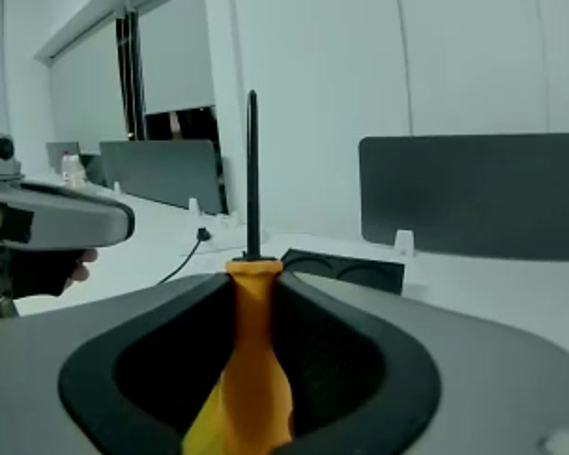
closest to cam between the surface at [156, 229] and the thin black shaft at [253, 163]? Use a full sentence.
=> Comparing how far the surface at [156, 229] and the thin black shaft at [253, 163] are from the camera, the nearer is the thin black shaft at [253, 163].
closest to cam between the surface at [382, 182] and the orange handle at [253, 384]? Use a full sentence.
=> Comparing how far the surface at [382, 182] and the orange handle at [253, 384] are from the camera, the nearer is the orange handle at [253, 384].
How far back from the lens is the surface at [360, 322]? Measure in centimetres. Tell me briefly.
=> The surface at [360, 322] sits 7.8 centimetres from the camera.
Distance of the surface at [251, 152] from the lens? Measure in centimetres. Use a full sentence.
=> From the viewpoint of this photo, the surface at [251, 152] is 12.7 centimetres away.
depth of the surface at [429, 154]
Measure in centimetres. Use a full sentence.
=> Relative to the camera, the surface at [429, 154] sits at a depth of 49.8 centimetres.
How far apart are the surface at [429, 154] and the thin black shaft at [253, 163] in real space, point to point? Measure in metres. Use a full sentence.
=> A straight line from the surface at [429, 154] to the thin black shaft at [253, 163] would be 0.480 metres long.
